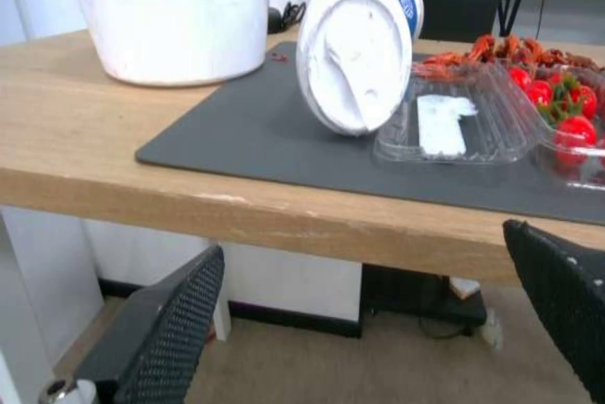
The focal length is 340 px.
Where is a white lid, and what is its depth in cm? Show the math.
Position in the image: (355, 42)
Edge pixels: (297, 48), (411, 59)
Size in pixels = √((411 − 297)² + (59 − 48)²) = 115 px
Actual size ≈ 8.4 cm
Distance from the camera = focal length × actual size / size in pixels = 340 × 8.4 / 115 = 24.8 cm
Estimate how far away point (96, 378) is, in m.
0.067
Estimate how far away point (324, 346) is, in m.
1.078
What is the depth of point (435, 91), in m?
0.363
